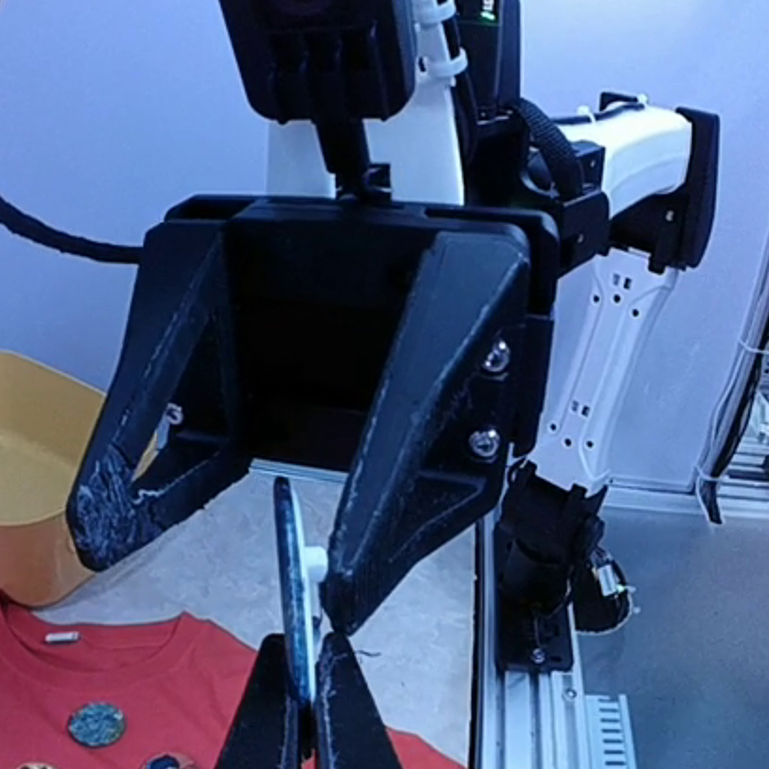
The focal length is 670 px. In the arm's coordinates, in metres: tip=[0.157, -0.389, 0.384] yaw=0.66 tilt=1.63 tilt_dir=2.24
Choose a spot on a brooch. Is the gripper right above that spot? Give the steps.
Brooch: at (296, 583)
Going straight down, the gripper lands at: (303, 658)
Error right in the image ≈ -0.001 m
Error up in the image ≈ 0.003 m
Image right, in the arm's axes = (cos(yaw), sin(yaw)) = (cos(0.66), sin(0.66)) = (0.790, 0.613)
Image up, in the arm's axes = (-sin(yaw), cos(yaw)) = (-0.613, 0.790)
Move = error right × image right + error up × image up = -0.001 × (0.790, 0.613) + 0.003 × (-0.613, 0.790) = (-0.003, 0.002) m
Target = tip + move = (0.157, -0.389) + (-0.003, 0.002) = (0.154, -0.387) m
Distance to move = √((-0.003)² + 0.002²) = 0.004 m
Lined up (within 0.02 m)? 0.004 < 0.02, so yes
